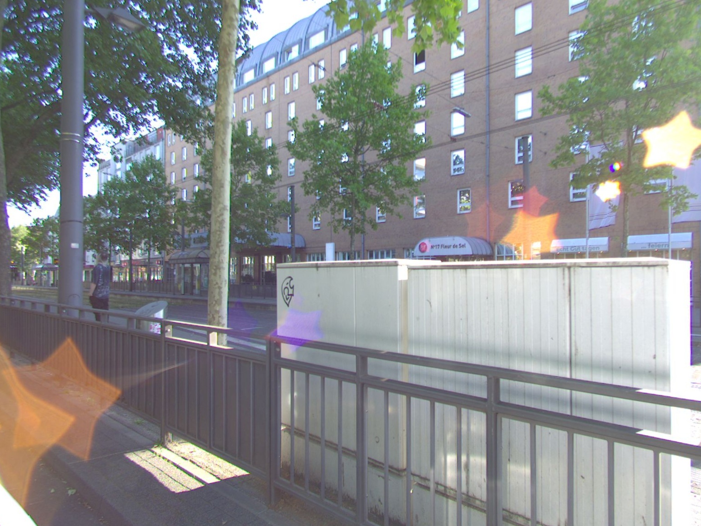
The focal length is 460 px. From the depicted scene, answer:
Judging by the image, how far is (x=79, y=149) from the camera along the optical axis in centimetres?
619

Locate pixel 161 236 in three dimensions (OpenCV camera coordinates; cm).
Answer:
(-1511, -207, 3695)

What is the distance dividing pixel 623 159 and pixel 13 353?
47.3ft

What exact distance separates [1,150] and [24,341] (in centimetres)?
728

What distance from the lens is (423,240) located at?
3110cm

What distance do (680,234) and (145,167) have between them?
1528 inches

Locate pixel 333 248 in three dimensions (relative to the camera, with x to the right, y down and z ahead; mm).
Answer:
(-1500, -1272, 41268)

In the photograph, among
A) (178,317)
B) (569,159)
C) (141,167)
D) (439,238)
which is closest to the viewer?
(569,159)

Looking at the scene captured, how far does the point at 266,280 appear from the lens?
1833 inches

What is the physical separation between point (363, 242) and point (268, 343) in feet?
95.4

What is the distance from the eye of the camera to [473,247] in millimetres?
28705

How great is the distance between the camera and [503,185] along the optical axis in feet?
98.8

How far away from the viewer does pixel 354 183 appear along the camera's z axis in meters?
21.3

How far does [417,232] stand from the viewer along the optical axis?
3495cm

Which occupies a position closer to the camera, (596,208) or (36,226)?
(596,208)

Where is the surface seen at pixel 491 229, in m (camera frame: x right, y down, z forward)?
(9.48, -2.17, 30.63)

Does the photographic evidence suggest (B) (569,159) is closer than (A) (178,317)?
Yes

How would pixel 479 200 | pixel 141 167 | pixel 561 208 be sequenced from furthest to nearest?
1. pixel 141 167
2. pixel 479 200
3. pixel 561 208

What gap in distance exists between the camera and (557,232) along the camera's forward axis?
27.6 m

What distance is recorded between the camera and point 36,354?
21.1ft

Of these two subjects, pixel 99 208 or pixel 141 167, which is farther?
pixel 99 208

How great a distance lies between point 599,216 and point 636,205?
16.1ft

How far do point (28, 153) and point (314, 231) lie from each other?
1013 inches
